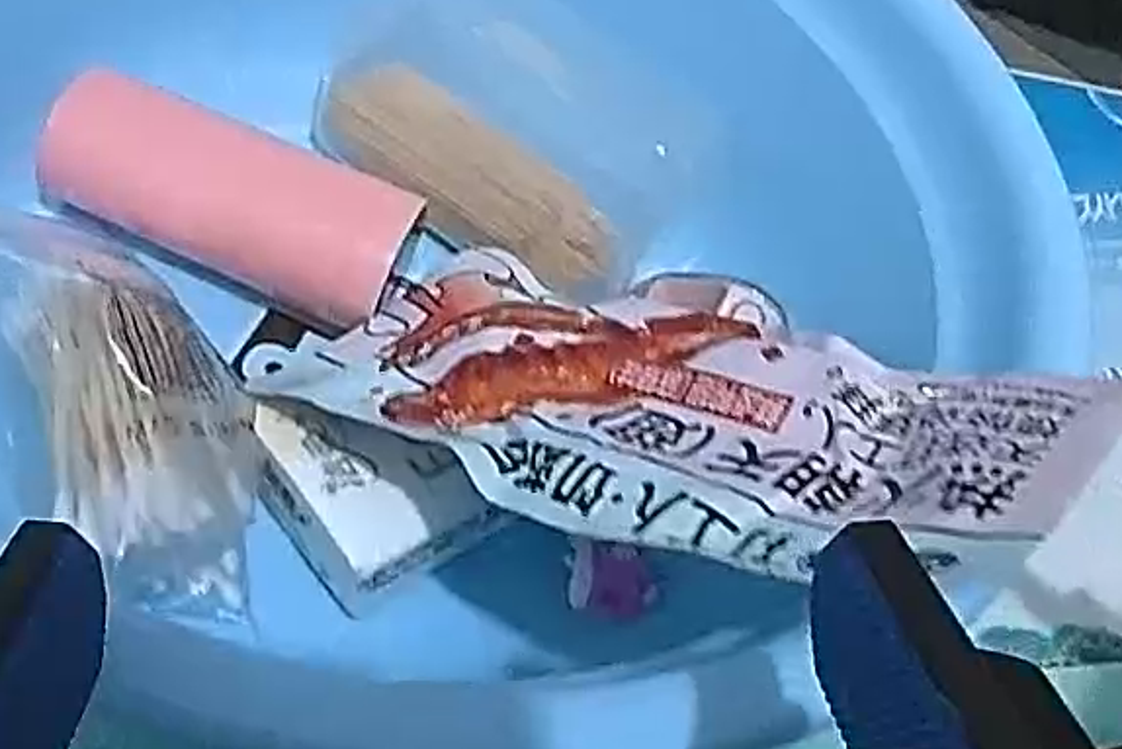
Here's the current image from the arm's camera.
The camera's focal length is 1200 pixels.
Q1. In image terms, which way, right or left, should the gripper shift to go from the pink roll over to the printed snack packet seen at (683, 419)?
A1. right

Q2. Would pulling the pink roll toward the printed snack packet seen at (683, 419) mean dragging it to the left in the image?
A2. no

